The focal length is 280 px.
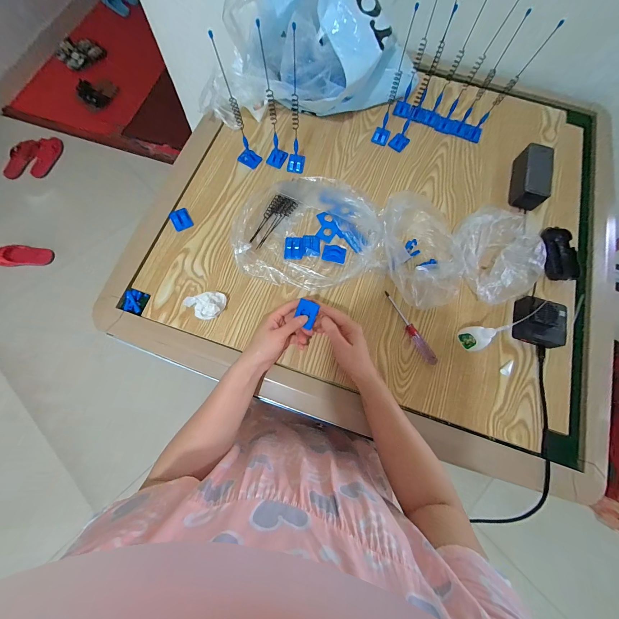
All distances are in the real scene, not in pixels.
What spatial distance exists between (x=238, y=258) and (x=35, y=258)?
59.23 inches

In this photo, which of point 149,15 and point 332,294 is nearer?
point 332,294

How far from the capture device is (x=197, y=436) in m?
0.394

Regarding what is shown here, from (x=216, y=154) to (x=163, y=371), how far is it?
100.9cm

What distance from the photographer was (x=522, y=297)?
51.4 cm

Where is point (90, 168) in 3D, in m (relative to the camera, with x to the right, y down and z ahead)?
(-1.265, -0.814, 1.600)

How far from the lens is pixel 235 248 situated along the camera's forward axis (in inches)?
18.84

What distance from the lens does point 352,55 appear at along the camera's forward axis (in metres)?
0.529

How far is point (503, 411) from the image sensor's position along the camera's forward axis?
0.474 m

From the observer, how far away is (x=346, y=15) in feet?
1.686

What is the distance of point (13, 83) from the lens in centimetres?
165.4

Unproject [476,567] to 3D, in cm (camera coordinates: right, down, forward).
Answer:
(16.6, 25.6, 27.5)

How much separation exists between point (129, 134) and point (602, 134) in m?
2.181

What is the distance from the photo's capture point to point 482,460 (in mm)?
520

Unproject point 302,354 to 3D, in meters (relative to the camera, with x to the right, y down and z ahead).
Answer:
(-0.012, 0.079, 0.487)

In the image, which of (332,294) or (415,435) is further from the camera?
(332,294)

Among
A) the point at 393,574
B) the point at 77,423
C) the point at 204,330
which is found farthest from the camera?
the point at 77,423

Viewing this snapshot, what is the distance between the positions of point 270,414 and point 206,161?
22.08 inches

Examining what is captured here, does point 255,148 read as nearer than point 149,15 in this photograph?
Yes

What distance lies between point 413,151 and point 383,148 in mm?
71

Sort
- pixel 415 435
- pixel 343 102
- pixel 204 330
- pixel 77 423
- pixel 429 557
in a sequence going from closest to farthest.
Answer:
pixel 429 557 → pixel 415 435 → pixel 204 330 → pixel 343 102 → pixel 77 423

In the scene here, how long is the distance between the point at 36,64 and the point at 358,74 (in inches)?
93.80

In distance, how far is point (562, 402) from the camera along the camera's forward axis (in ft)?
1.580
